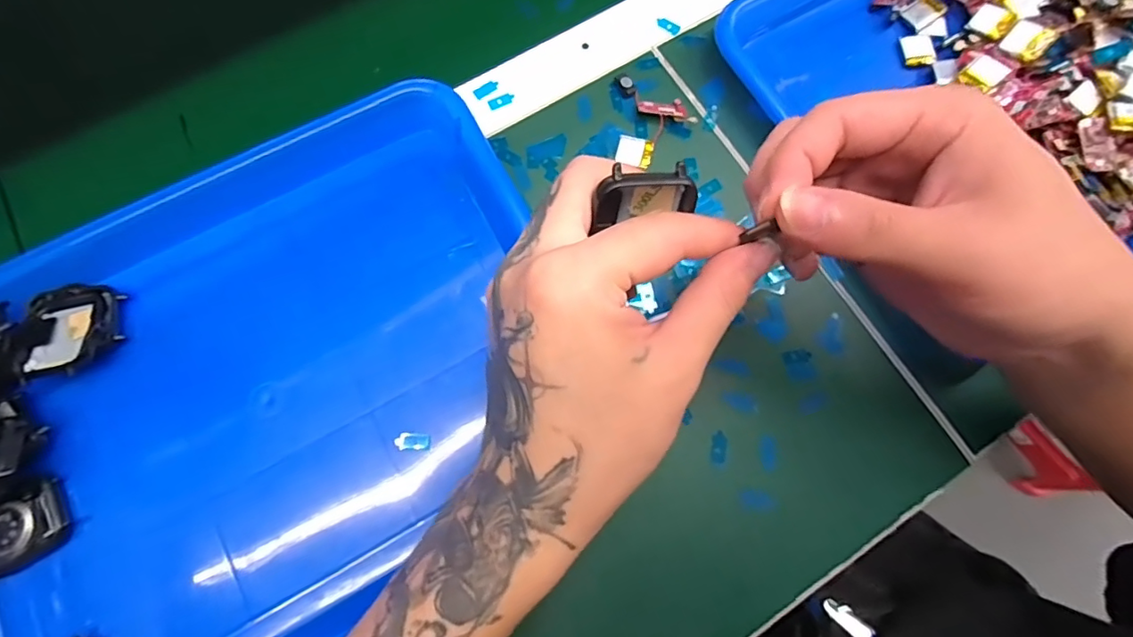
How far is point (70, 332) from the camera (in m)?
0.27
